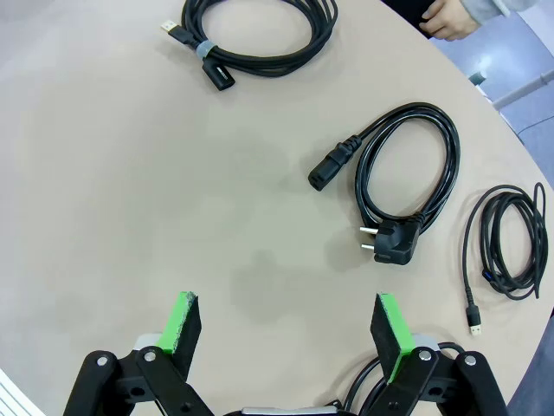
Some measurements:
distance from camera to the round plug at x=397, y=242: 245 mm
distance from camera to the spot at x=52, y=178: 229 mm
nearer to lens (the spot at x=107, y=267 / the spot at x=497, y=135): the spot at x=107, y=267
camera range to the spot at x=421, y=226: 264 mm
